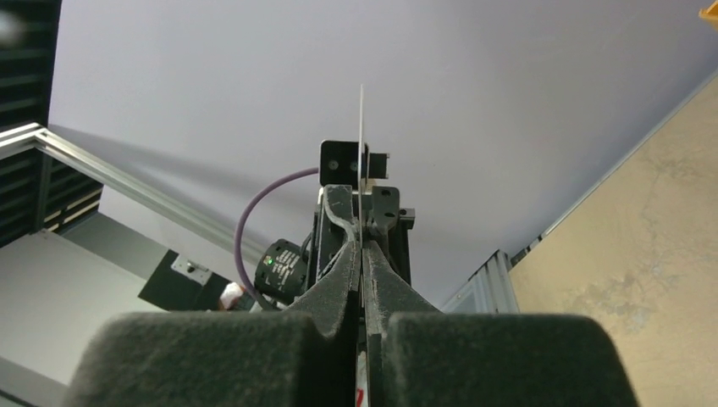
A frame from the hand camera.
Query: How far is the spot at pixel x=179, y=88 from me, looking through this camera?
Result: about 65.1 cm
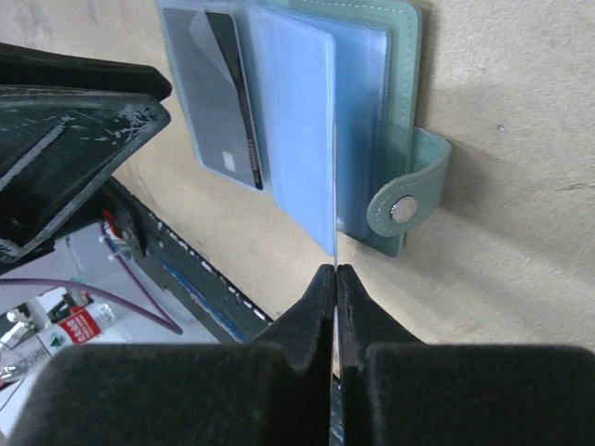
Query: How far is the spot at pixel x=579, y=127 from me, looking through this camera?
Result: about 10.7 cm
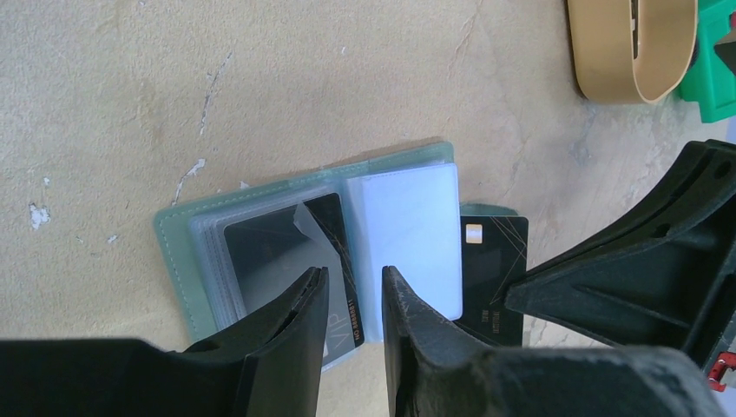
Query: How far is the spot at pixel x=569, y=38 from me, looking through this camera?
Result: about 27.2 cm
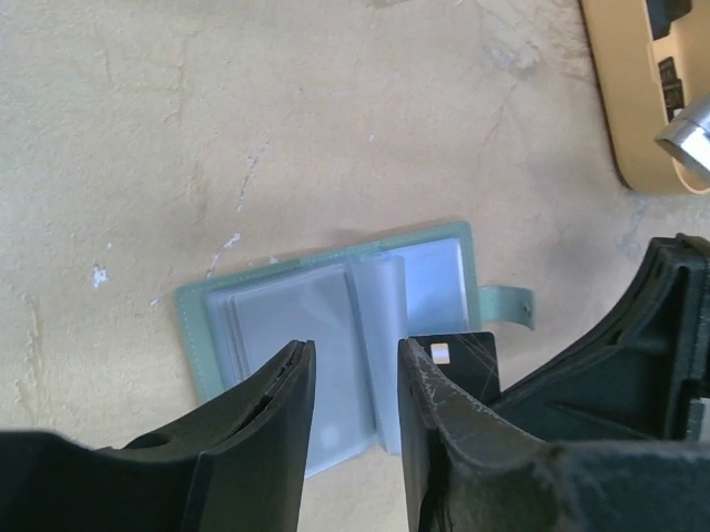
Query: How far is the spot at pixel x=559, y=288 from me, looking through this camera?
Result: about 31.2 cm
